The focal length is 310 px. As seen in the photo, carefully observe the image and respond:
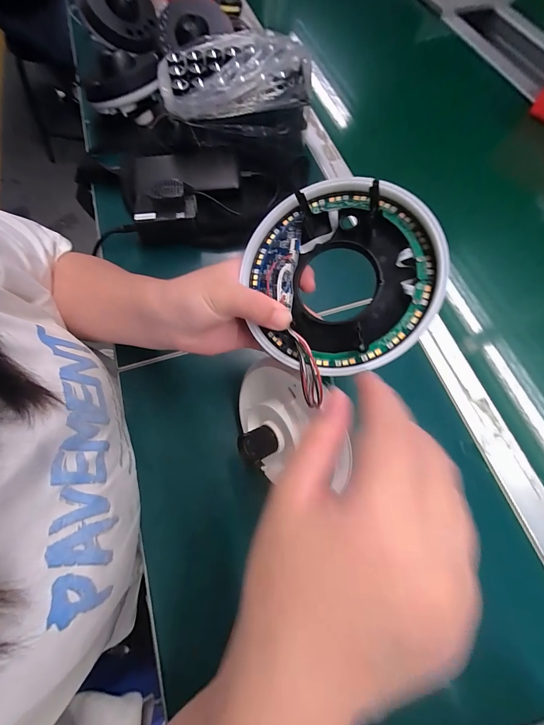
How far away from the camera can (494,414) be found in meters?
0.349

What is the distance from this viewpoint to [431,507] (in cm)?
12.0

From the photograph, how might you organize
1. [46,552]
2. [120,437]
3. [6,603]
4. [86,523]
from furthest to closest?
[120,437]
[86,523]
[46,552]
[6,603]

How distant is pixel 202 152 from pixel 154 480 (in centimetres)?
44.9

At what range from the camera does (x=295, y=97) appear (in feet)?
1.309

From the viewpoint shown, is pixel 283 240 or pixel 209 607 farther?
pixel 209 607

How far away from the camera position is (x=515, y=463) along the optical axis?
333 mm

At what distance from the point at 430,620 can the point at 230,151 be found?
526 millimetres

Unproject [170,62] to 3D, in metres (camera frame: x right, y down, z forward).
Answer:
(-0.139, -0.413, 0.386)

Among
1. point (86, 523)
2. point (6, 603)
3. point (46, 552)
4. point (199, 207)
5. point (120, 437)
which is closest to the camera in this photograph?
point (6, 603)

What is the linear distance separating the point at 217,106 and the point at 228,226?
0.508 ft

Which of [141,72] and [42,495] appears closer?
[42,495]

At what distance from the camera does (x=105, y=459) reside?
0.815ft

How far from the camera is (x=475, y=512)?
31.1 centimetres

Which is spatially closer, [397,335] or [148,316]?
[397,335]

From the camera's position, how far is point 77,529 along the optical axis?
0.698 ft

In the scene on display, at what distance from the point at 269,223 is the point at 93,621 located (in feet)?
0.988

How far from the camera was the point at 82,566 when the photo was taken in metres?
0.206

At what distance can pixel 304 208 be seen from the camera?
21.9 cm

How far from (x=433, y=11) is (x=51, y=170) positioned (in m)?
1.639

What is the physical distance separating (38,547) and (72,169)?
175.7 cm

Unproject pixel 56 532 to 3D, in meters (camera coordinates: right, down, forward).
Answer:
(-0.141, 0.109, 0.202)

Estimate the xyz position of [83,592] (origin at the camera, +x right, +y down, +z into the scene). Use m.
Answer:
(-0.121, 0.145, 0.201)
